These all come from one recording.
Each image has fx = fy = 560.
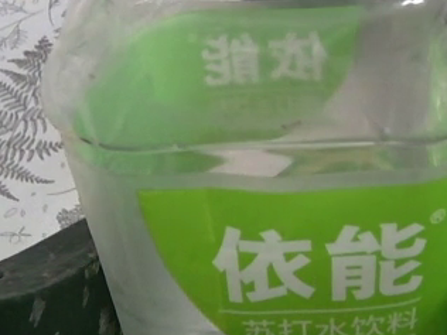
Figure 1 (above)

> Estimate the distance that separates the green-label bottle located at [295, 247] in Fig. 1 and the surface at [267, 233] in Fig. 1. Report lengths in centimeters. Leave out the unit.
0.4
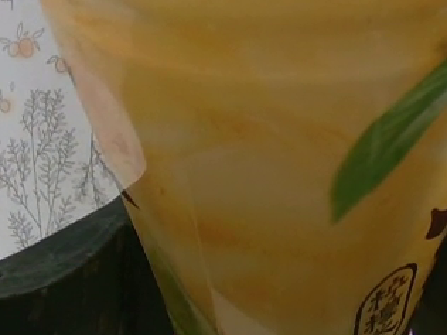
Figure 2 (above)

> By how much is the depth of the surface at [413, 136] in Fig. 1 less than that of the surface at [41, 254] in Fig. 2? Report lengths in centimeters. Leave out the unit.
2.5
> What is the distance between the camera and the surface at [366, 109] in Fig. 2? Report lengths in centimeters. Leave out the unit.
6.5
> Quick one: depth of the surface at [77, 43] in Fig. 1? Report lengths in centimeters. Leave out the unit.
6.9
